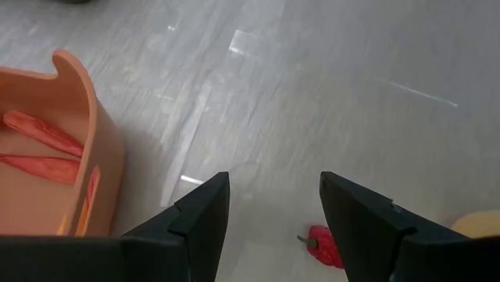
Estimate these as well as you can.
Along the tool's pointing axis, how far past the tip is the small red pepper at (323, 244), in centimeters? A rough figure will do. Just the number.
4
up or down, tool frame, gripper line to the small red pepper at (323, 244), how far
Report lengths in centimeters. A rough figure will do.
7 down
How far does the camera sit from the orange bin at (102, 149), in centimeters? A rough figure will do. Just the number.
12
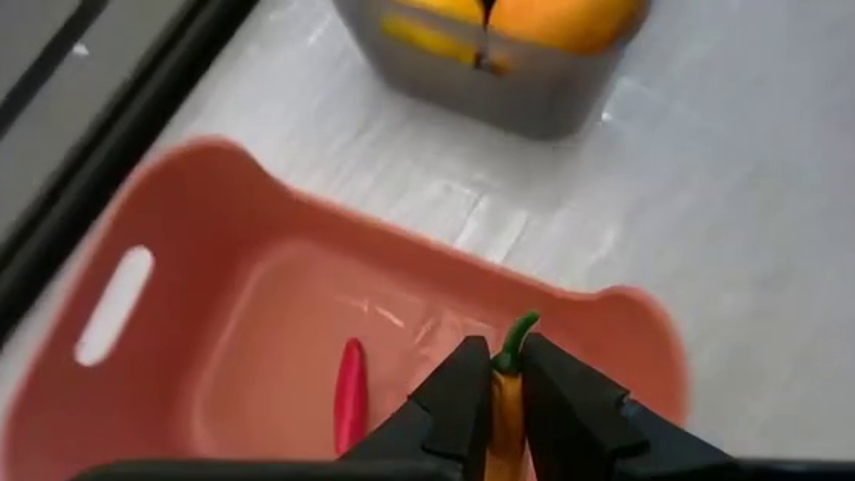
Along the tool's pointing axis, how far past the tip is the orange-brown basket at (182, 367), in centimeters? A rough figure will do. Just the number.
10
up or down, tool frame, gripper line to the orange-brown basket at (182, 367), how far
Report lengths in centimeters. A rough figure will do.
6 down
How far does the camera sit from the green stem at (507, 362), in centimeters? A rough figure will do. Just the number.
10
